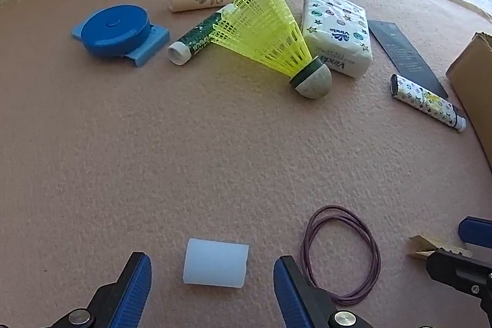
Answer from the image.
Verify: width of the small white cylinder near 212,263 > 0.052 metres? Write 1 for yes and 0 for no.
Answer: 0
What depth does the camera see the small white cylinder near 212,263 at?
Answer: Around 13.3 centimetres.
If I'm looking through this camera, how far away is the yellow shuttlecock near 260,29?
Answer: Around 15.7 centimetres.
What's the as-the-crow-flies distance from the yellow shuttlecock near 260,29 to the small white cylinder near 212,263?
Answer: Around 13.3 centimetres.
